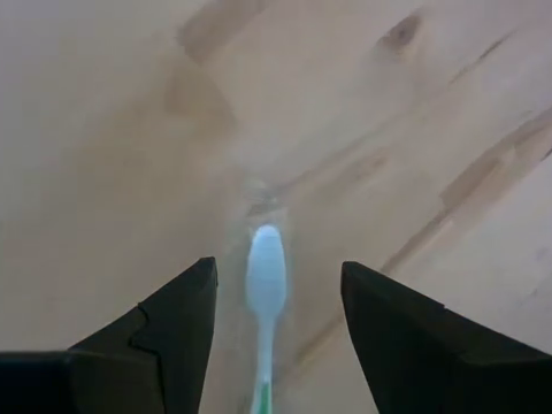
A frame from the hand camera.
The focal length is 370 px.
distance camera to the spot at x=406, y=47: 14 cm
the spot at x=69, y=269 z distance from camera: 11 cm
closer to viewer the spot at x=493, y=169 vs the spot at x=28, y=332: the spot at x=28, y=332
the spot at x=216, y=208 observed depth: 13 cm
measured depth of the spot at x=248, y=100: 12 cm
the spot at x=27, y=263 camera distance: 11 cm
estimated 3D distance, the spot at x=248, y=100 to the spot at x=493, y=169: 11 cm
